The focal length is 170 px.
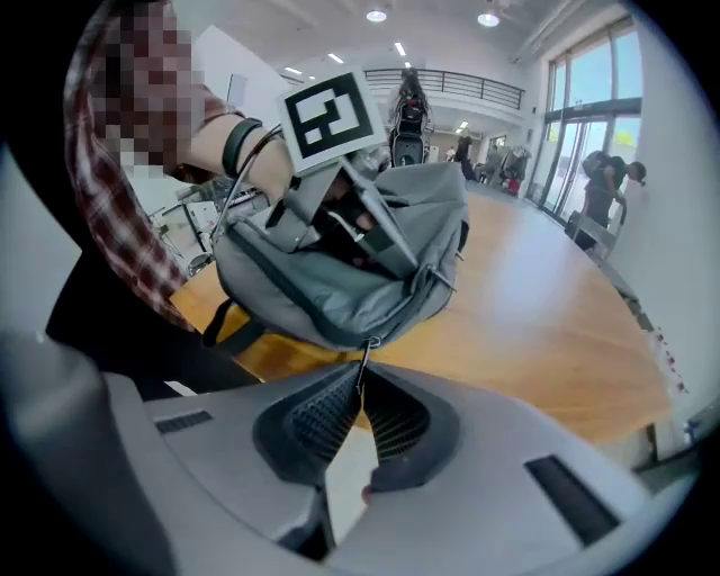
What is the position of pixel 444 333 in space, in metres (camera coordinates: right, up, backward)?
(0.088, -0.057, -0.171)

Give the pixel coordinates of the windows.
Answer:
[572,155]

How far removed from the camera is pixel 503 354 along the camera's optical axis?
0.458 ft

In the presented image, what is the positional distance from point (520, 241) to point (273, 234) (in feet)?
1.778

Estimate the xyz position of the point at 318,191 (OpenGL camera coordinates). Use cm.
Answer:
(-3.6, 7.2, -12.5)

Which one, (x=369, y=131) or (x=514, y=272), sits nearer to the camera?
(x=369, y=131)

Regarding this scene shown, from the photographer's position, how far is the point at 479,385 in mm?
125

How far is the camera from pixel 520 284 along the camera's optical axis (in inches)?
8.74

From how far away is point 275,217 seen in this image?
0.533 ft

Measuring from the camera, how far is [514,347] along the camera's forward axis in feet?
0.473

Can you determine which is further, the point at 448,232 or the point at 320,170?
the point at 448,232

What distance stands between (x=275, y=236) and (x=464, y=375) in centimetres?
23.2

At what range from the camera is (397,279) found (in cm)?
18.2

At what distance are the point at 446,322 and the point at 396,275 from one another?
8.1 centimetres

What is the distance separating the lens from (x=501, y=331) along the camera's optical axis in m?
0.161

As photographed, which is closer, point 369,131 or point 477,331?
point 369,131

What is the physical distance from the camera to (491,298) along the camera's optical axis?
0.663 ft

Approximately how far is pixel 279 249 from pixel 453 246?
20.9cm
